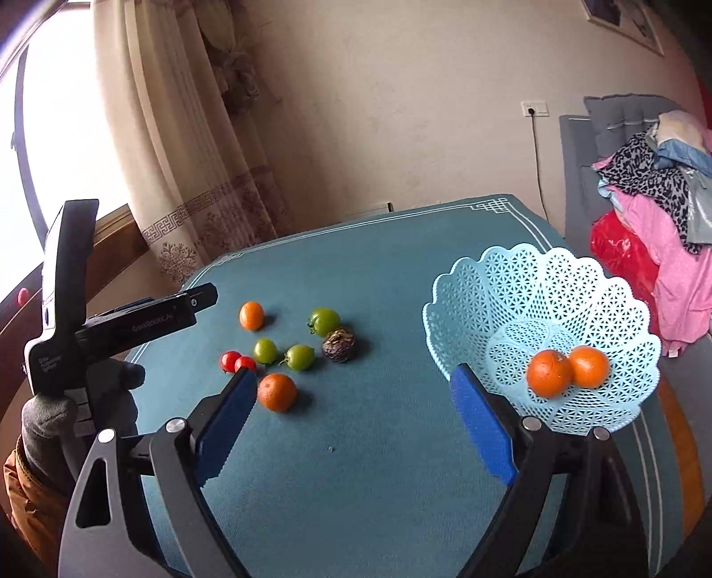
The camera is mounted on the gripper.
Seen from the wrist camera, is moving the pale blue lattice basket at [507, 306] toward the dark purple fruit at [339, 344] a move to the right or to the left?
Left.
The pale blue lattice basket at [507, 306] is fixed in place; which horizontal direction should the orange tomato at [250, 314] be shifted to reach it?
Right.
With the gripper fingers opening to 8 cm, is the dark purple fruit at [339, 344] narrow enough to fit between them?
Yes.
